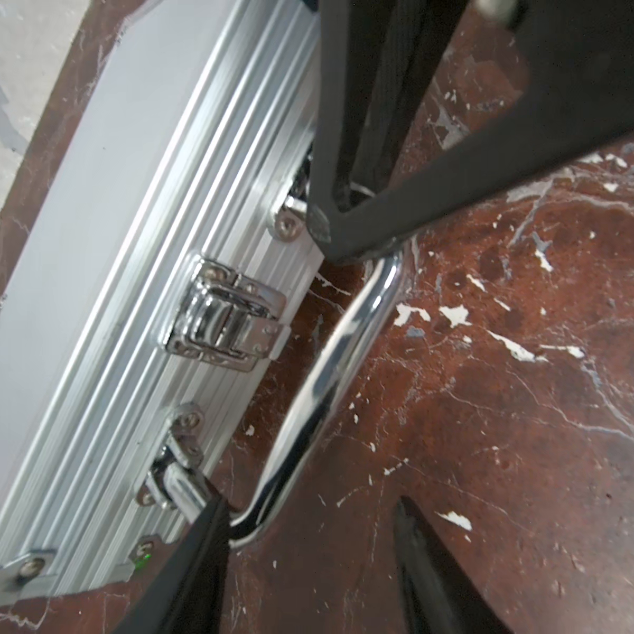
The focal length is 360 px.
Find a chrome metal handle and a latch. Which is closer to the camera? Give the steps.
Chrome metal handle: at (345, 351), depth ≈ 8.7 cm
Latch: at (229, 331), depth ≈ 11.6 cm
Compare the depths: 8.7 < 11.6
Closer: chrome metal handle
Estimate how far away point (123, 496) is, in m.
0.13
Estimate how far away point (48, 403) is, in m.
0.11
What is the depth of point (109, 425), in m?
0.12
